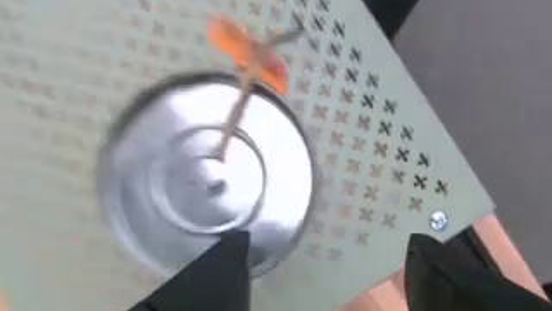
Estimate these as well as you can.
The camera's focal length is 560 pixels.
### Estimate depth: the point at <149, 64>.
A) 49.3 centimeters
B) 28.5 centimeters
B

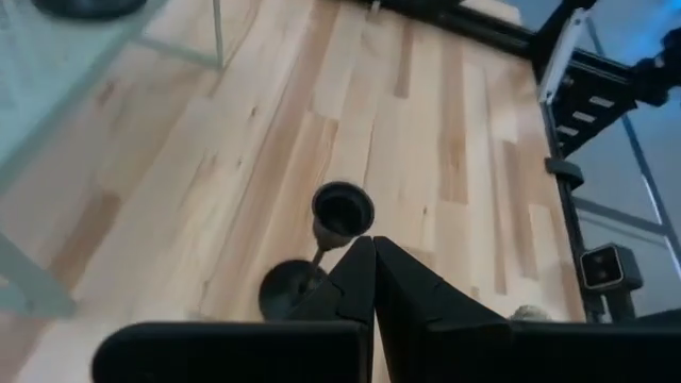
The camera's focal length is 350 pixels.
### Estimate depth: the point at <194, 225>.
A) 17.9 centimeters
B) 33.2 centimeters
B

